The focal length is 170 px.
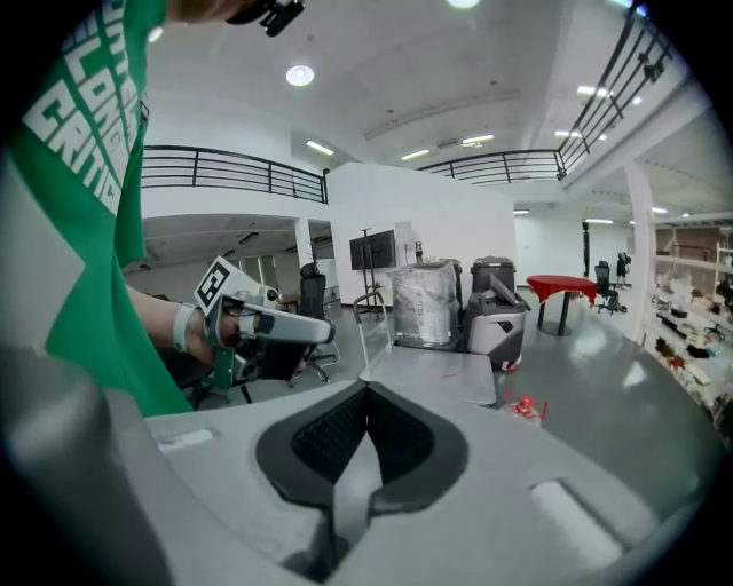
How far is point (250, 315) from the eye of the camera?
0.155m

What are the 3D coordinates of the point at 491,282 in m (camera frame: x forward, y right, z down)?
(1.335, 1.119, -0.145)

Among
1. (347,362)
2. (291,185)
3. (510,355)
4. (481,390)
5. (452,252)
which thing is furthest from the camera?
(291,185)

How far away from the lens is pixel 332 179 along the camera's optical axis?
13.063 ft

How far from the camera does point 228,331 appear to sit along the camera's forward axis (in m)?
0.150

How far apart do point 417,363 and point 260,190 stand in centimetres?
409.1

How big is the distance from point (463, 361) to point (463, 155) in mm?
7335

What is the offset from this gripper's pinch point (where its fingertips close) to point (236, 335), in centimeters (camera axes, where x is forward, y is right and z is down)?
(4.8, -12.9, -1.4)

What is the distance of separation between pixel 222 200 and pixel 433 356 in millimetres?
3896

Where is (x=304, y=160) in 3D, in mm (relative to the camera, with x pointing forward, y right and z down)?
(4269, -1885, -4194)

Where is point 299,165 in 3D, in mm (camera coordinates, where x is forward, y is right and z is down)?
(4143, -1952, -3910)

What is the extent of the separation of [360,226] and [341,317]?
2.170 metres

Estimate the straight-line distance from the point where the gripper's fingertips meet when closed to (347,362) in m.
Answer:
2.078

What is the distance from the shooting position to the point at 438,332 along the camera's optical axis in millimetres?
1708

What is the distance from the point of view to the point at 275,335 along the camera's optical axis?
14.9cm

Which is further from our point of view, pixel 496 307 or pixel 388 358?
pixel 388 358

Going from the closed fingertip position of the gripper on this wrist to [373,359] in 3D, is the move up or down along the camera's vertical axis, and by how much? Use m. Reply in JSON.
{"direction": "down", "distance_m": 0.548}

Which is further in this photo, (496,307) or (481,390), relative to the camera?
(496,307)

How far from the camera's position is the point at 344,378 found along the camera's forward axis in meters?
1.726

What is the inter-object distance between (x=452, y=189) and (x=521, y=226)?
3279 millimetres

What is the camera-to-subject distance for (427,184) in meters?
2.776

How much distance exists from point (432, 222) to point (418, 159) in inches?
203.95

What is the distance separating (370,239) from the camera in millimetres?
3360

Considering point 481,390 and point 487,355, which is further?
point 487,355

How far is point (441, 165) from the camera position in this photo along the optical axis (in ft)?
12.291

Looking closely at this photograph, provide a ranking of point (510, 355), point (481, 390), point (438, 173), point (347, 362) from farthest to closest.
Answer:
point (438, 173) > point (347, 362) > point (510, 355) > point (481, 390)

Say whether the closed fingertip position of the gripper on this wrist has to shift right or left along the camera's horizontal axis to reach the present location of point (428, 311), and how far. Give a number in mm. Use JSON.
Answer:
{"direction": "right", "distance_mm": 656}
